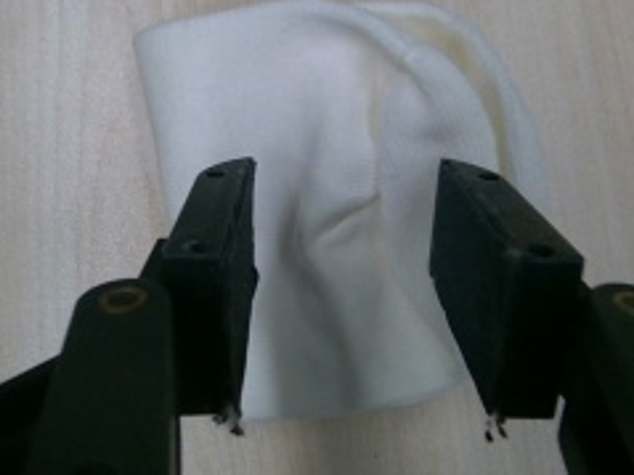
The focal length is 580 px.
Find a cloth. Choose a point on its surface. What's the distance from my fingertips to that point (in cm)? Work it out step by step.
Where the fingertips would meet: pixel (334, 195), depth ≈ 11.2 cm
Cloth: pixel (311, 110), depth ≈ 12.1 cm
Ahead = object depth − fingertip depth = 12.1 − 11.2 = 0.9 cm
Right of the fingertips ≈ -0.4 cm
Down from the fingertips ≈ -1.7 cm
Distance = √(ahead² + right² + down²) = √(0.9² + (-0.4)² + (-1.7)²) = 2.0 cm
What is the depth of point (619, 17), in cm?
14.4
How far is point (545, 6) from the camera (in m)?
0.145
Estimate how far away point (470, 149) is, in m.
0.116
